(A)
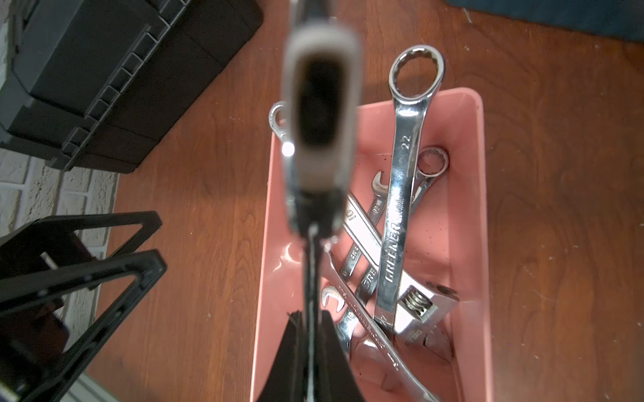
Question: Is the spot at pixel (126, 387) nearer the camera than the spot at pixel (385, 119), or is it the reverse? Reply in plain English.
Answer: Of the spot at pixel (126, 387) and the spot at pixel (385, 119), the lower depth value goes to the spot at pixel (385, 119).

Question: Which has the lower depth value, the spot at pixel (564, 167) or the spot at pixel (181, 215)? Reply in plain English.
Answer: Comparing the spot at pixel (564, 167) and the spot at pixel (181, 215), the smaller distance from the camera belongs to the spot at pixel (564, 167).

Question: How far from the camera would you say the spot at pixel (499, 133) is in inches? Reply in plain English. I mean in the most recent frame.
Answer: The distance between the lens and the spot at pixel (499, 133) is 8 inches.

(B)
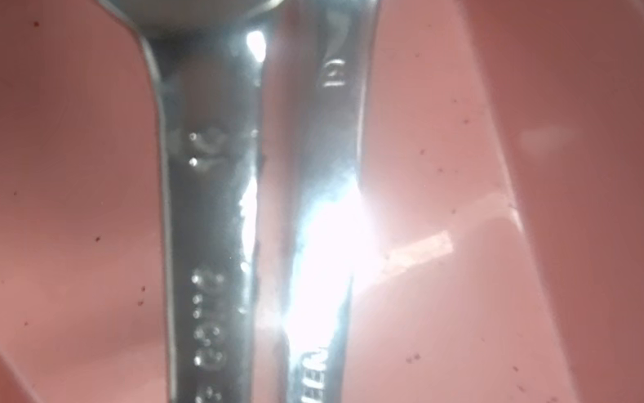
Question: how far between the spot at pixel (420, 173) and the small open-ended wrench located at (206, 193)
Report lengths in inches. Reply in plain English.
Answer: A string stretched from the spot at pixel (420, 173) to the small open-ended wrench located at (206, 193) would measure 3 inches.

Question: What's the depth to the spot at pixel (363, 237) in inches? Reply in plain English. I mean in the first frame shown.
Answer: The camera sees the spot at pixel (363, 237) at a depth of 8 inches.

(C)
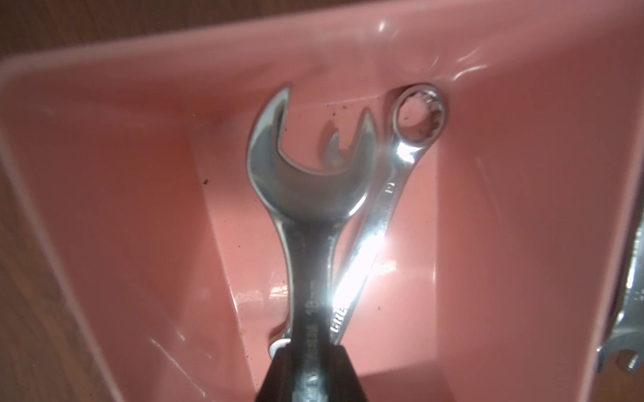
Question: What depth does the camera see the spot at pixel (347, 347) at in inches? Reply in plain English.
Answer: The camera sees the spot at pixel (347, 347) at a depth of 7 inches.

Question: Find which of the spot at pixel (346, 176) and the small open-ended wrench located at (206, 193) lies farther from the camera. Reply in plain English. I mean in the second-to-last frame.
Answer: Between the small open-ended wrench located at (206, 193) and the spot at pixel (346, 176), the one that lies farther from the camera is the spot at pixel (346, 176).

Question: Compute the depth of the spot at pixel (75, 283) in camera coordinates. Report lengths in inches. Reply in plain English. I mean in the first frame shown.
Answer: The spot at pixel (75, 283) appears at a camera distance of 4 inches.

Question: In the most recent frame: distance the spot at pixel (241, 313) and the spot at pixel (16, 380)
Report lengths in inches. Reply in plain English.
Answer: As the crow flies, the spot at pixel (241, 313) to the spot at pixel (16, 380) is 7 inches.

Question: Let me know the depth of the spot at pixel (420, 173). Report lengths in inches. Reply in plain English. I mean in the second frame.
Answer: The z-distance from the camera to the spot at pixel (420, 173) is 5 inches.

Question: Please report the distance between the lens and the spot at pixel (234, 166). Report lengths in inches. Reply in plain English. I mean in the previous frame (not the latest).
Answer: The camera is separated from the spot at pixel (234, 166) by 3 inches.

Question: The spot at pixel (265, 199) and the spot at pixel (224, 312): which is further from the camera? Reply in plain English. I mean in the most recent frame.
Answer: Of the spot at pixel (265, 199) and the spot at pixel (224, 312), the one sitting further away is the spot at pixel (224, 312).

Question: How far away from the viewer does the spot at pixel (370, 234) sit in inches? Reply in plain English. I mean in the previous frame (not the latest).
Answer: The camera sees the spot at pixel (370, 234) at a depth of 6 inches.

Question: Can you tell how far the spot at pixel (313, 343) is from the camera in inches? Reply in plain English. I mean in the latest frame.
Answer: The camera sees the spot at pixel (313, 343) at a depth of 3 inches.

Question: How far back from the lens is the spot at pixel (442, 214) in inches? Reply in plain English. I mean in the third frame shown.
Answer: In camera coordinates, the spot at pixel (442, 214) has a depth of 6 inches.

